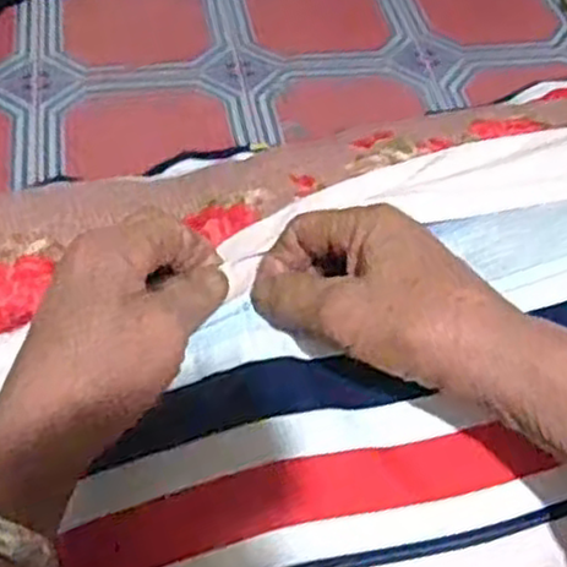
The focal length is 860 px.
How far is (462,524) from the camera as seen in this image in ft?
1.227

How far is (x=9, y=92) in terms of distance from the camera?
26.76 inches

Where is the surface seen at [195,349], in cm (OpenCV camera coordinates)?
(-4.0, 2.9, 39.8)

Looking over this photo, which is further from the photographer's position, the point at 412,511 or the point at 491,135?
the point at 491,135

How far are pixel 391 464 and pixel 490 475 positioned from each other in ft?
0.142

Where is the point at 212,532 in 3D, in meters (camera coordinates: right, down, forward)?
(-0.029, 0.100, 0.362)

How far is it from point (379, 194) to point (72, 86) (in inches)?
13.89

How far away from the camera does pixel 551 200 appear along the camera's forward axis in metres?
0.475

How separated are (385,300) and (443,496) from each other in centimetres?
10.0

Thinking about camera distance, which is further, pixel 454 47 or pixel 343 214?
pixel 454 47

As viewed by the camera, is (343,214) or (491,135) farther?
(491,135)

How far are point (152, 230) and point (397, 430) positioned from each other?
13.7 cm

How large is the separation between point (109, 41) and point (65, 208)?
1.095 feet

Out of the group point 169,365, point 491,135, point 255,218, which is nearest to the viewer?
point 169,365

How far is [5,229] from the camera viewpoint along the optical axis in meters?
0.447

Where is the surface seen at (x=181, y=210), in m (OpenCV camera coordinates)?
(-0.054, -0.039, 0.457)

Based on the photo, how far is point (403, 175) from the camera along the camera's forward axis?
1.524 ft

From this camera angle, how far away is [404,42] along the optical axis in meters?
0.765

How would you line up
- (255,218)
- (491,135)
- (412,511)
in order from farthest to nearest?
(491,135), (255,218), (412,511)

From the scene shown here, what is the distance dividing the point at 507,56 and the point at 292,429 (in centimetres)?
49.0

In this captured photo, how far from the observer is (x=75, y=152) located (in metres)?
0.633

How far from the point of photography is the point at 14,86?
687 millimetres

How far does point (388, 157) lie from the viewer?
1.571 feet
